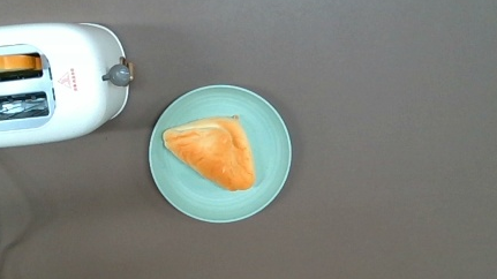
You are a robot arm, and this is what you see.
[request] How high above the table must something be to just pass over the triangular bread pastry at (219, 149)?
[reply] 48 mm.
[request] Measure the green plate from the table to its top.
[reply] 19 mm.
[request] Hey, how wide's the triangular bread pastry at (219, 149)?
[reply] 103 mm.
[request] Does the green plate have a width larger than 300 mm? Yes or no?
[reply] No.
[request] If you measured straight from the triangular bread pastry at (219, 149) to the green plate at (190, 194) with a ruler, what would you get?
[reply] 94 mm.
